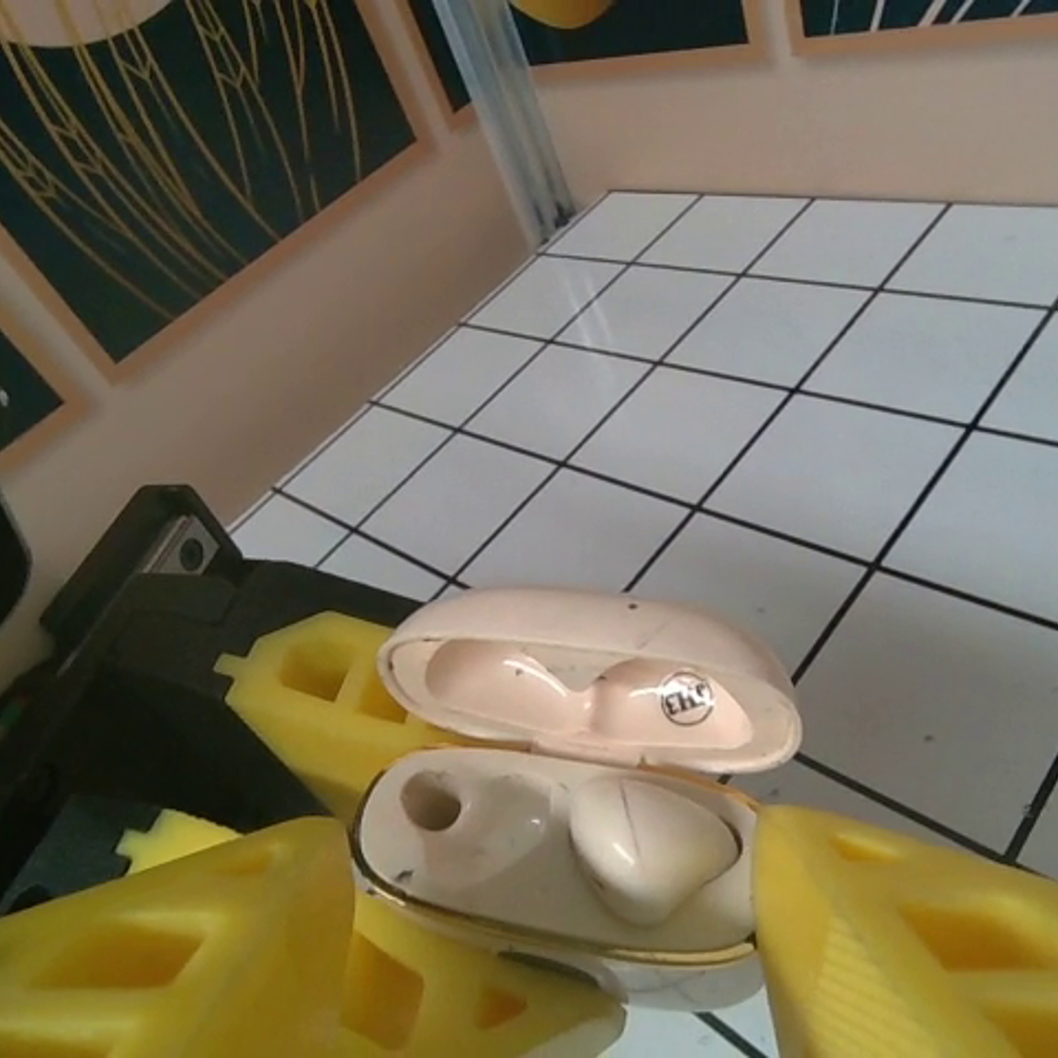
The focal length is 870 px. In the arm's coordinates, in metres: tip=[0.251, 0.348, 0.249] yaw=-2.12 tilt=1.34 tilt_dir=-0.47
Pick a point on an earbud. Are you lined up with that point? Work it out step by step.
Earbud: at (649, 847)
Where the gripper would land, going straight down: (572, 894)
Gap right in the picture: about 0.011 m
Gap up in the picture: about 0.002 m
Picture right, in the arm's axes = (cos(yaw), sin(yaw)) = (cos(-2.12), sin(-2.12)) = (-0.522, -0.853)
Picture up, in the arm's axes = (-sin(yaw), cos(yaw)) = (0.853, -0.522)
Move = gap right * picture right + gap up * picture up = 0.011 * (-0.522, -0.853) + 0.002 * (0.853, -0.522) = (-0.004, -0.010) m
Goal = tip + move = (0.251, 0.348) + (-0.004, -0.010) = (0.247, 0.338) m
Length of the move = sqrt((-0.004)^2 + (-0.010)^2) = 0.011 m
Lined up (within 0.02 m)? 0.011 < 0.02, so yes
